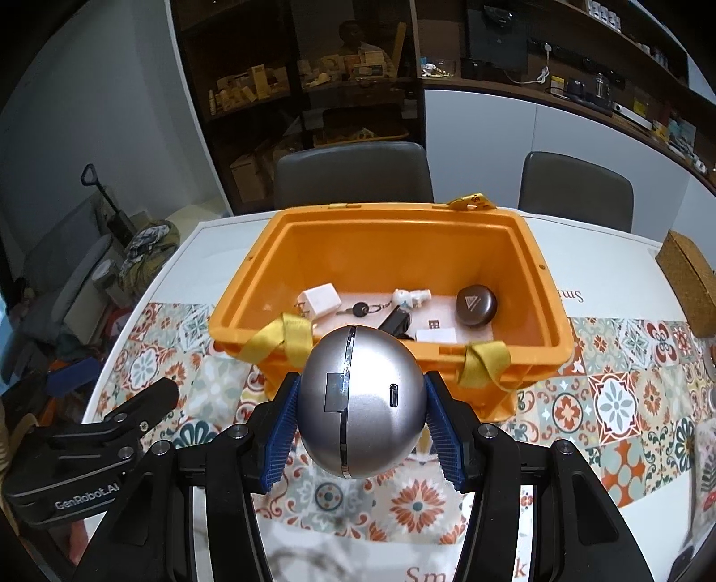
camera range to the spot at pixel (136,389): 13.4 in
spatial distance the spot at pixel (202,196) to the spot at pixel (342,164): 51.1 in
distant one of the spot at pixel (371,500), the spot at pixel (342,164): the spot at pixel (342,164)
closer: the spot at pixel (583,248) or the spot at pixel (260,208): the spot at pixel (583,248)
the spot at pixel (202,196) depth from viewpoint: 55.3 in
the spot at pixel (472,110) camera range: 26.0 in
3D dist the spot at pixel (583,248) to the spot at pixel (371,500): 23.4 in
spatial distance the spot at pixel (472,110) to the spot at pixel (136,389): 43.9 in
